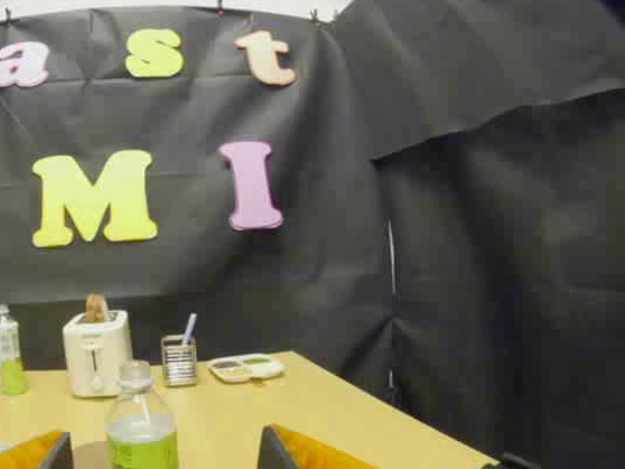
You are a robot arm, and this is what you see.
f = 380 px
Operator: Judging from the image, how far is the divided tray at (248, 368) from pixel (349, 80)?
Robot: 111.4cm
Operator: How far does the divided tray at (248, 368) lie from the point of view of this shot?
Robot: 75.5cm
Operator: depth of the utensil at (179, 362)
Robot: 68.9cm
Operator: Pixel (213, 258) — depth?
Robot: 99.0cm
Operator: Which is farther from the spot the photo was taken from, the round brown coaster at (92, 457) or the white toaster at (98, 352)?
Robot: The white toaster
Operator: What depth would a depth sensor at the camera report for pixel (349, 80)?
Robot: 124.5cm
